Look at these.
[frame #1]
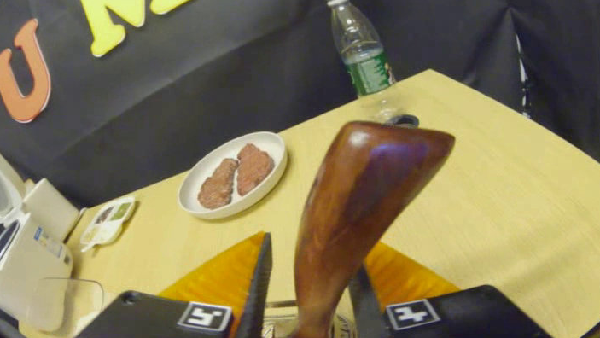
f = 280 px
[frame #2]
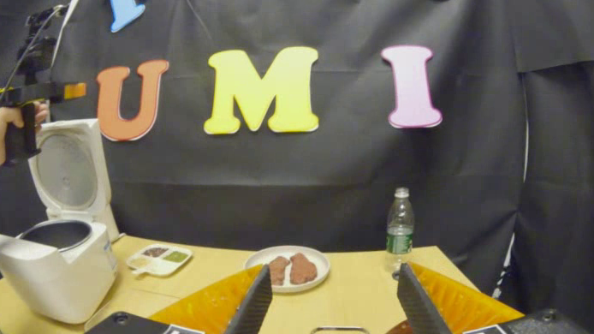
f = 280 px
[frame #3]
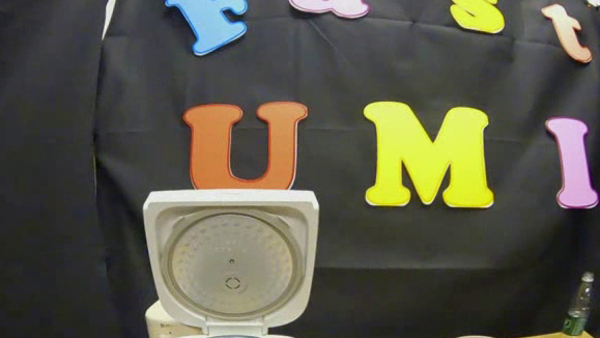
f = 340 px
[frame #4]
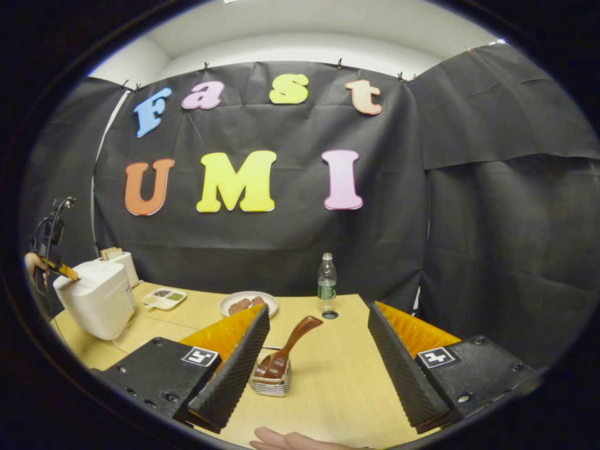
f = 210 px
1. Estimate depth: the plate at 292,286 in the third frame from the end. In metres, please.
0.522m
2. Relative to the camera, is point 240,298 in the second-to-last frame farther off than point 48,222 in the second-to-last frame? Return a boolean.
false
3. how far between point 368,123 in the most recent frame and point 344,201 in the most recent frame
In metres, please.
0.471m
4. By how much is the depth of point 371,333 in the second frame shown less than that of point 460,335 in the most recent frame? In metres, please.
0.129m
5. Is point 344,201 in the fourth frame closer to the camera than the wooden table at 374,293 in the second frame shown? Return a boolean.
false
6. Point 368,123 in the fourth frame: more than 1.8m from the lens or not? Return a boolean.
false
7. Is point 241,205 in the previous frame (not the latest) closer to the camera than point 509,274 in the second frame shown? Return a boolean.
true
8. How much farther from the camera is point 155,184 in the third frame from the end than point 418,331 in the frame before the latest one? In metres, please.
0.132m
